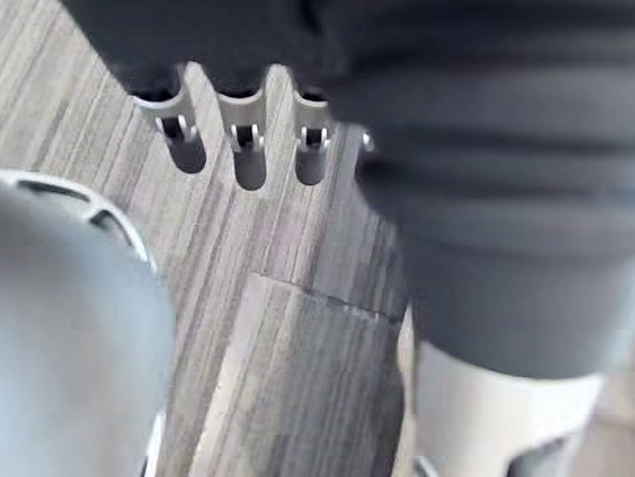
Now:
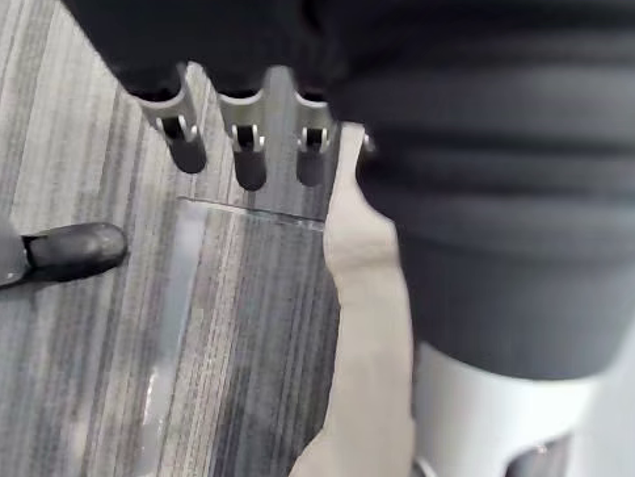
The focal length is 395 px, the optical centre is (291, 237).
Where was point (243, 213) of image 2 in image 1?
[301, 292]
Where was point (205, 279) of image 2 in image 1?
[262, 348]
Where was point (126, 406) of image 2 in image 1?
[177, 461]
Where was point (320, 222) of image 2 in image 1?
[363, 310]
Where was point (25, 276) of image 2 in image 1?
hidden
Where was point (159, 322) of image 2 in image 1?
[218, 383]
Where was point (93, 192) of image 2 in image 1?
[179, 256]
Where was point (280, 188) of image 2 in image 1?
[333, 274]
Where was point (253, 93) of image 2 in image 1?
on the gripper
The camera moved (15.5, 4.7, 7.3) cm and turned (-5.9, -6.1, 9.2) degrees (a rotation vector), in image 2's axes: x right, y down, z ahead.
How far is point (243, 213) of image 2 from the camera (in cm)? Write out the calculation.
In image 1: (301, 292)
Lens distortion: small
With the camera's turn undone = (301, 292) rotated by (5.9, 6.1, -9.2) degrees = (348, 246)
Disparity in x = 348 - 243 = 105 px
Pixels from centre = 348 - 291 = 57 px
Depth = (focal length * move right - pixels from centre * move ahead) / disparity = (395 * 15.5 - 57 * 7.3) / 105 = (6122.5 - 416.1) / 105 = 5706.4 / 105 = 54.3 cm
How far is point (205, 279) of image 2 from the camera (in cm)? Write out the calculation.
In image 1: (262, 348)
Lens distortion: small
With the camera's turn undone = (262, 348) rotated by (5.9, 6.1, -9.2) degrees = (319, 305)
Disparity in x = 319 - 205 = 114 px
Pixels from centre = 319 - 291 = 28 px
Depth = (focal length * move right - pixels from centre * move ahead) / disparity = (395 * 15.5 - 28 * 7.3) / 114 = (6122.5 - 204.4) / 114 = 5918.1 / 114 = 51.9 cm
